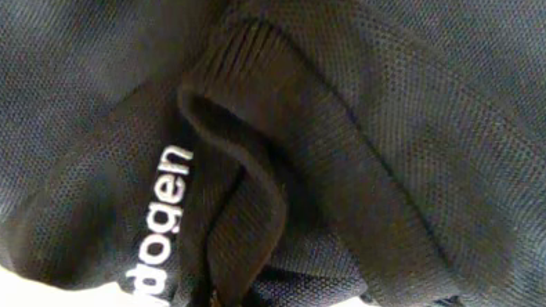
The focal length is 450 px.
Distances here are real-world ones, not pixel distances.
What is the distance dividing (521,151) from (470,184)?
12 mm

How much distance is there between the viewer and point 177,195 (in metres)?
0.100

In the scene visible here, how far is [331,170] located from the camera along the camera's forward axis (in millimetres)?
100

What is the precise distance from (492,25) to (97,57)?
0.086 metres

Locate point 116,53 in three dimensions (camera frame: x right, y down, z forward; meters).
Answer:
(-0.034, -0.022, 0.094)

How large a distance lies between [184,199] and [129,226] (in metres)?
0.014

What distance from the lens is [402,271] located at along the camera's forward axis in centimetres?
10.4

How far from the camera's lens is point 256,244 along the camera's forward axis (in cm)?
9.6

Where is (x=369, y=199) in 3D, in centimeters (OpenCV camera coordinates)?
(2.1, 1.0, 10.1)

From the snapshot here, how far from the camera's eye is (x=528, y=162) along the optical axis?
9.6cm

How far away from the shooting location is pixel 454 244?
10.3 cm

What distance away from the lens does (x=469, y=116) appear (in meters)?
0.096

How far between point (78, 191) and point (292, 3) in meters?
0.060

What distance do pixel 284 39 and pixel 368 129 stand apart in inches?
1.03

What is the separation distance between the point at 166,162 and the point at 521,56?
0.082m

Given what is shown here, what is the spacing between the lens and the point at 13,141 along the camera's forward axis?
0.311 ft

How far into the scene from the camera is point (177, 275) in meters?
0.101

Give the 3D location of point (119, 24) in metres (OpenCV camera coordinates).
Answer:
(-0.032, -0.027, 0.092)
